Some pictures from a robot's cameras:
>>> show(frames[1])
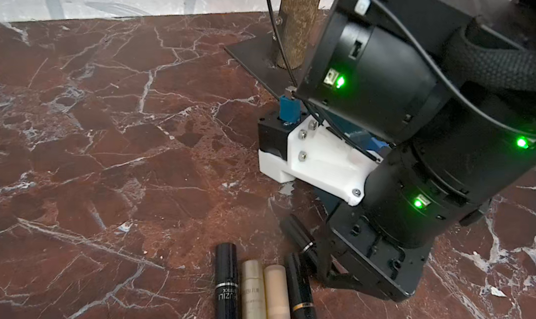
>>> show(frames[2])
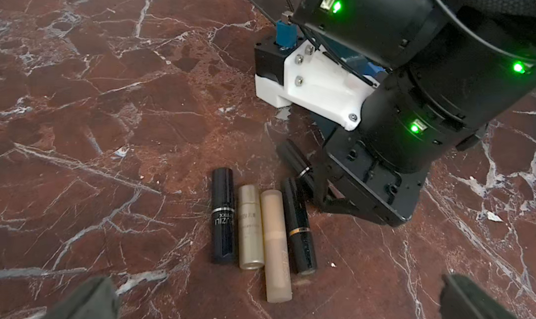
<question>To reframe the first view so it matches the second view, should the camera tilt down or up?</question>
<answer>down</answer>
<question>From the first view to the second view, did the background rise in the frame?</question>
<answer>yes</answer>
